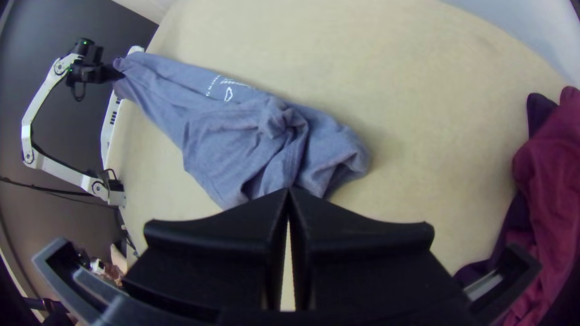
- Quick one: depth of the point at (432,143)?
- Its depth is about 0.165 meters.
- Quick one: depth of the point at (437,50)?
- Its depth is about 0.171 meters.
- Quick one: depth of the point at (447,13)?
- Its depth is about 0.164 meters.
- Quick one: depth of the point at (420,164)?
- Its depth is about 0.168 meters.
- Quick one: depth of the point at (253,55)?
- Its depth is about 0.289 meters.
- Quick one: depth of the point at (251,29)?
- Its depth is about 0.305 meters.
